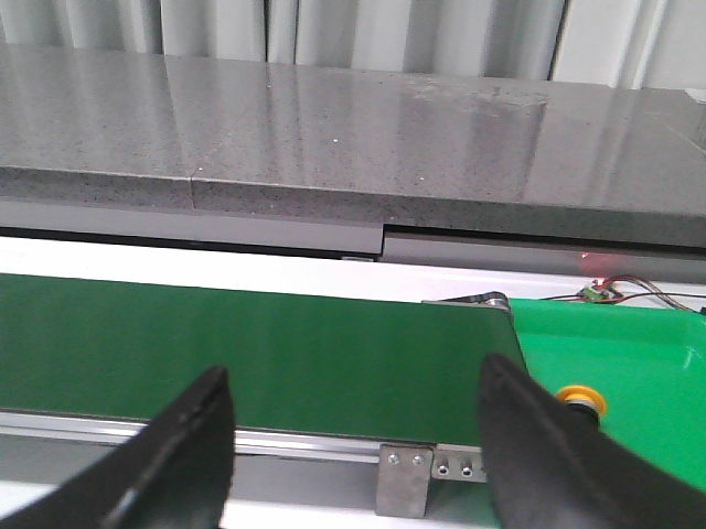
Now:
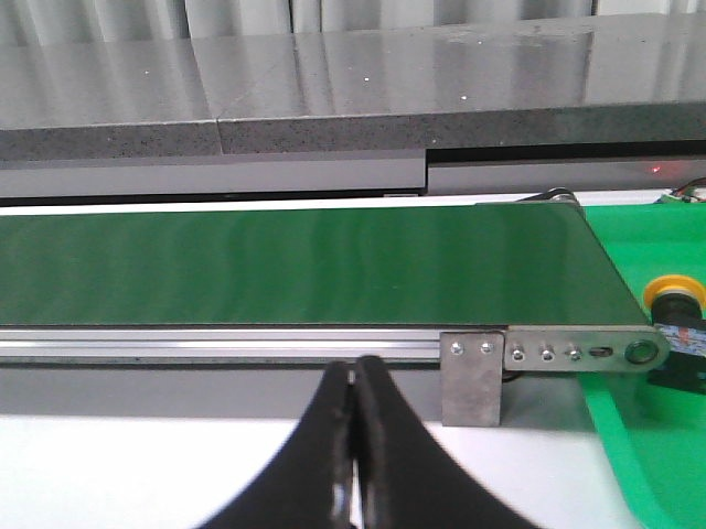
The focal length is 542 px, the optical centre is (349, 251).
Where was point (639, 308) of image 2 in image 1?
hidden
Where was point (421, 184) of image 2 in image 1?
[377, 250]
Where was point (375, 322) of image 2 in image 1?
[325, 430]
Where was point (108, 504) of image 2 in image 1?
out of view
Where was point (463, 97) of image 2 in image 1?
[421, 178]
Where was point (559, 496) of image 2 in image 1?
out of view
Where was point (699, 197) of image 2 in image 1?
[617, 291]
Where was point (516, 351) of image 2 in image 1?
[442, 466]
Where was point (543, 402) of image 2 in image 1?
[461, 496]
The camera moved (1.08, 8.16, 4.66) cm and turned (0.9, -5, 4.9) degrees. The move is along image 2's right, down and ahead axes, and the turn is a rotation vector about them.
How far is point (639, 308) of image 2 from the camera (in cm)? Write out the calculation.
Same point in image 1: hidden, so can't triangulate
Estimated depth ≈ 30.2 cm
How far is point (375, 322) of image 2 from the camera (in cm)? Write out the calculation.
Same point in image 1: (325, 430)
Lens distortion: small
With the camera's turn undone = (325, 430) rotated by (-0.9, 5, -4.9) degrees = (388, 439)
Disparity in y = 439 - 322 = 117 px
Pixels from centre = 439 - 251 = 188 px
Depth = (focal length * move down - pixels from centre * move ahead) / disparity = (542 * 8.16 - 188 * 4.66) / 117 = (4422.72 - 876.08) / 117 = 3546.64 / 117 = 30.3 cm
